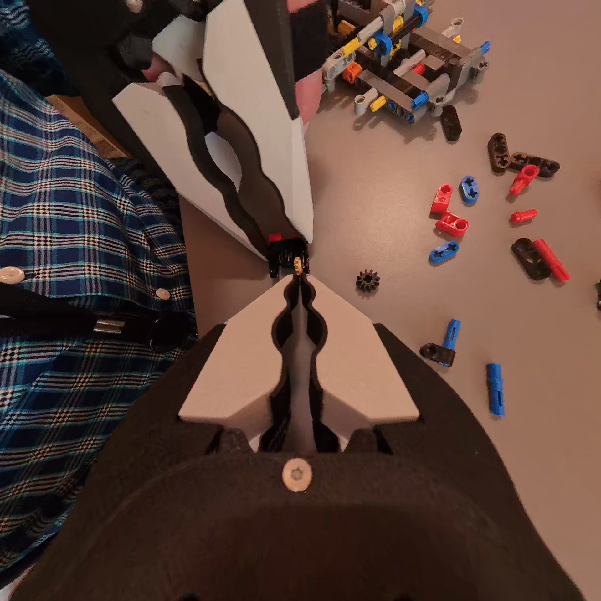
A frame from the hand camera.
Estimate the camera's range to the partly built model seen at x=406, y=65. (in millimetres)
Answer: 163 mm.
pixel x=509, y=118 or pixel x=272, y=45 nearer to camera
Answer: Pixel x=272, y=45.
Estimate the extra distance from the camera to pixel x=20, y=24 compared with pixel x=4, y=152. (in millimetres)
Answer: 31 mm.
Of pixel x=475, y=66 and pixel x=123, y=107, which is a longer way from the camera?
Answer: Pixel x=475, y=66.
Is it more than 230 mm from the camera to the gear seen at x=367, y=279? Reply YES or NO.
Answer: NO.
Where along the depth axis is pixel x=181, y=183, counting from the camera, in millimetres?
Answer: 130 mm.
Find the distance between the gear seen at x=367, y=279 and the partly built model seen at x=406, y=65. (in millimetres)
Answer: 143 mm.
